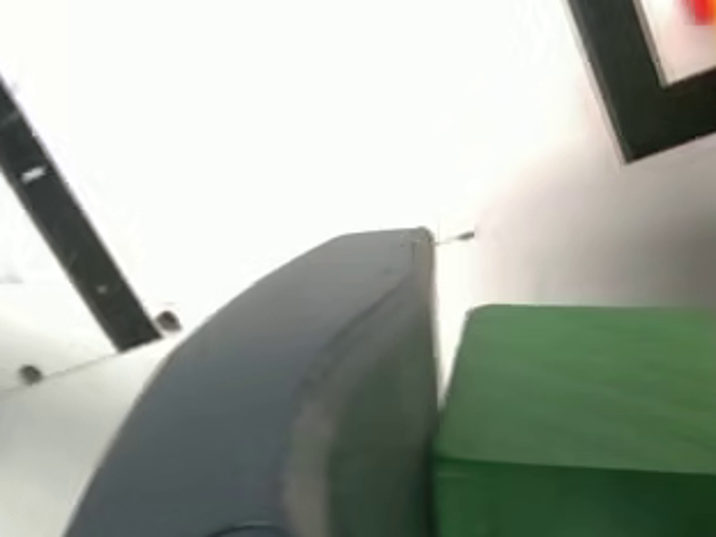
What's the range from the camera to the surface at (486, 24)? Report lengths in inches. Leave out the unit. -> 10.0
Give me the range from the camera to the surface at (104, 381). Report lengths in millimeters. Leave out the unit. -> 337
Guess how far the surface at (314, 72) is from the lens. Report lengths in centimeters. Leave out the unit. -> 27.1
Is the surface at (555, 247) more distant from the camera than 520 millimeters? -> no
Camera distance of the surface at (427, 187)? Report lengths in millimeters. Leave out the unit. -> 277
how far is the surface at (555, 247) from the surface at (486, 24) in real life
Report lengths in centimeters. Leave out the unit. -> 7.0
